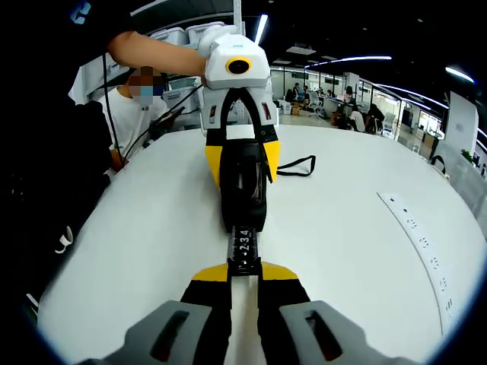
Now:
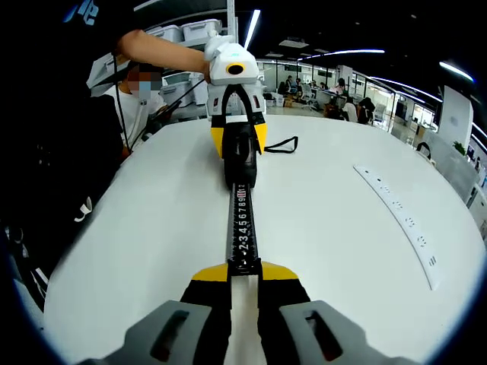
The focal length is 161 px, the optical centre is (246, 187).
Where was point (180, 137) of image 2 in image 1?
[178, 149]
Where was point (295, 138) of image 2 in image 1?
[312, 157]
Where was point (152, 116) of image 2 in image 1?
[155, 122]
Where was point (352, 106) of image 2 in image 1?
[359, 115]
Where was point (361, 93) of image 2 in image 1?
[368, 100]
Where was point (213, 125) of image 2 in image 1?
[208, 143]
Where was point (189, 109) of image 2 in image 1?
[193, 115]
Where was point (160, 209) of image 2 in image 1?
[144, 252]
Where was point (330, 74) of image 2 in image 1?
[337, 82]
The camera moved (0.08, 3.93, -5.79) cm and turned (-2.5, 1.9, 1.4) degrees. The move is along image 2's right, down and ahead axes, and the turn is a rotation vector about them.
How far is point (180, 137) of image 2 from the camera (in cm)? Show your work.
Match in image 1: (178, 149)
Lens distortion: too large to triangulate
Depth by eye ≈ 44.5 cm
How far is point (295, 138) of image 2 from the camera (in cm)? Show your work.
Match in image 1: (312, 157)
Lens distortion: small
With the camera's turn undone = (312, 157) rotated by (2.5, -1.9, -1.4) degrees = (306, 149)
Disparity in x = 306 - 295 = 11 px
Pixels from centre = 306 - 246 = 60 px
Depth = (focal length × move right - pixels from centre × move ahead) / disparity = (161 × 0.08 - 60 × (-5.79)) / 11 = (12.88 - (-347.4)) / 11 = 360.28 / 11 = 32.8 cm
